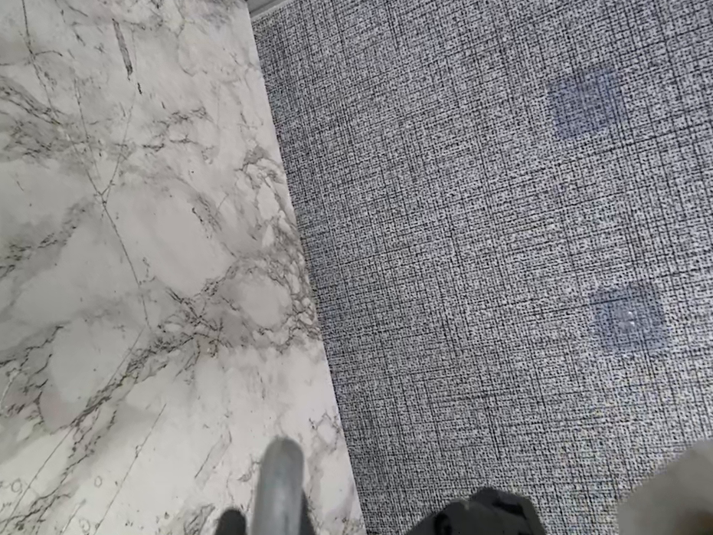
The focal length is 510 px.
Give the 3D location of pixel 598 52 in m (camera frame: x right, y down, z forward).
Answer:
(0.263, -0.227, 0.632)

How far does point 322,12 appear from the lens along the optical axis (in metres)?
0.700

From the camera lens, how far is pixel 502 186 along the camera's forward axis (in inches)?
26.23

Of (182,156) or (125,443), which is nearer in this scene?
(125,443)

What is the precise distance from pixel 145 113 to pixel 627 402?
595 millimetres

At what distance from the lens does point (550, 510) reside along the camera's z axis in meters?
0.684

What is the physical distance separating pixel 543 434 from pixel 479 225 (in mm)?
245

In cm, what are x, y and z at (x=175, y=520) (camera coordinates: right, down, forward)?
(-12.2, 15.9, 33.5)

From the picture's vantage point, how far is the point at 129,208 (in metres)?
0.350

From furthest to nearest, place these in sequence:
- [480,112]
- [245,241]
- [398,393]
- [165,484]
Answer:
1. [398,393]
2. [480,112]
3. [245,241]
4. [165,484]

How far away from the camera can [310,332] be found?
0.633m

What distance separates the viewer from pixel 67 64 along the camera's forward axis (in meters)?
0.315

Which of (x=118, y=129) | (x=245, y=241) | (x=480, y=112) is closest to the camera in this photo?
(x=118, y=129)

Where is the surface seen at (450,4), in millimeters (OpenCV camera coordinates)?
(112, -306, 663)

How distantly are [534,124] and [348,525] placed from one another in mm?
488

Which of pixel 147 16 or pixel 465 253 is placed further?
pixel 465 253

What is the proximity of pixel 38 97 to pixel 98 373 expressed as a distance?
16.5 cm

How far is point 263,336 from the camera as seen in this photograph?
0.510 meters

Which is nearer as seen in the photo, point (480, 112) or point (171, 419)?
point (171, 419)

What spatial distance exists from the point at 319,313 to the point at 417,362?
145 mm

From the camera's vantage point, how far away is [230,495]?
1.317ft

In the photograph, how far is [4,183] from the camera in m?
0.251

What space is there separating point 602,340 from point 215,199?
0.466m
